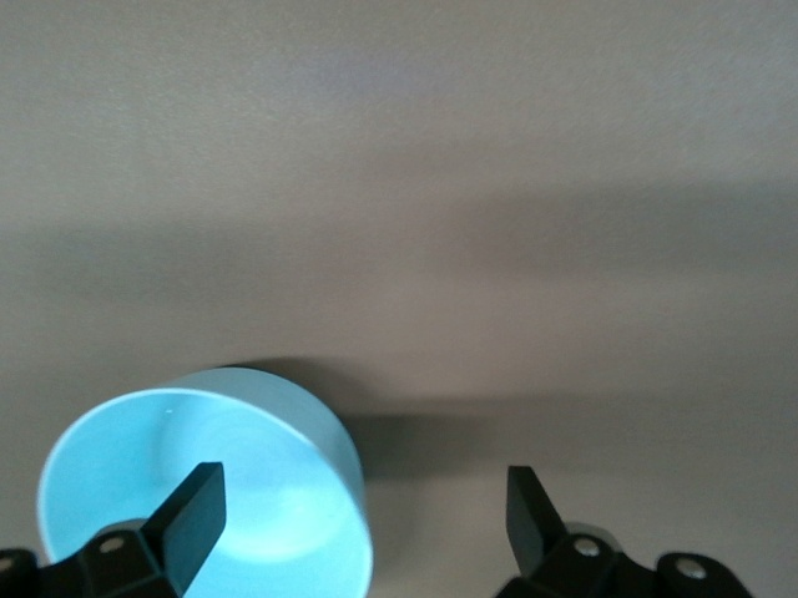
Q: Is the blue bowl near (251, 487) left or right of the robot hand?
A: left
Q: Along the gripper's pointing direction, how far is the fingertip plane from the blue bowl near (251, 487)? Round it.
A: 4 centimetres
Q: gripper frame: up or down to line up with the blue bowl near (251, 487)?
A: down
